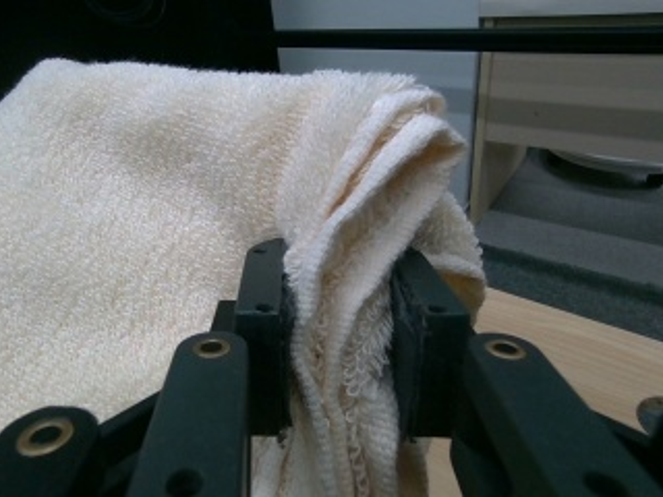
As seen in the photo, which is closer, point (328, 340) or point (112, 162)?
point (328, 340)

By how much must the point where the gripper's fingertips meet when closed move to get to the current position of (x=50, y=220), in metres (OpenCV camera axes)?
(-0.075, -0.014, 0.004)

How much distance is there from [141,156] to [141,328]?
46 mm

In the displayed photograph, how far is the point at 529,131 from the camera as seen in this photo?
133.9cm

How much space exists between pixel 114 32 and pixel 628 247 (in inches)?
62.23

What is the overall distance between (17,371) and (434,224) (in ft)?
0.34

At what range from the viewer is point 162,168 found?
0.11 meters

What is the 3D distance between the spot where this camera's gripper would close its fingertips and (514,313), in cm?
41.1

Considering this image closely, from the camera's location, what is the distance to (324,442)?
0.08m

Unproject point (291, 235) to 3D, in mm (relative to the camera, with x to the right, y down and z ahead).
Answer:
(-9, -3, 96)

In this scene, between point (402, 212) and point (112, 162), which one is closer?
point (402, 212)

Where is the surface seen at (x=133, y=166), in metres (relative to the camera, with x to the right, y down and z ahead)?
(-0.054, -0.022, 0.117)

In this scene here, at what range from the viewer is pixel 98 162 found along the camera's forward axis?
0.12 meters

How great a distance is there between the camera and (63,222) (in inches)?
4.57

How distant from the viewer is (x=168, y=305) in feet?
0.35

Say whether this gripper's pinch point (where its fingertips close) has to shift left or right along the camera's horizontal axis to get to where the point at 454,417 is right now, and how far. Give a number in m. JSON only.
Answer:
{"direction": "right", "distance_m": 0.022}

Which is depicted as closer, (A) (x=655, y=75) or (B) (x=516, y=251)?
(A) (x=655, y=75)

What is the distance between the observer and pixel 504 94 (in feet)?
4.30

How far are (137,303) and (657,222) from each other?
1.77 meters

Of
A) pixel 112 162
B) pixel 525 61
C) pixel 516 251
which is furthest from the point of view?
pixel 516 251

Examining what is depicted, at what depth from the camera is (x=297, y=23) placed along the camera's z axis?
1378mm

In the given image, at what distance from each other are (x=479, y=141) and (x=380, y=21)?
46.4 cm

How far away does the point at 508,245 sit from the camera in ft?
4.93

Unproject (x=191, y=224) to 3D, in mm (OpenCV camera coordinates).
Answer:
(-35, -6, 111)

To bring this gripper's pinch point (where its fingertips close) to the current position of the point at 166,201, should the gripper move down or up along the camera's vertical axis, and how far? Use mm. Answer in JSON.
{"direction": "up", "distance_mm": 19}

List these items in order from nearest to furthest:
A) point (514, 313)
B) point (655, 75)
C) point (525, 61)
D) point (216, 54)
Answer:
point (514, 313), point (655, 75), point (525, 61), point (216, 54)

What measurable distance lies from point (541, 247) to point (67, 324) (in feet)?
5.09
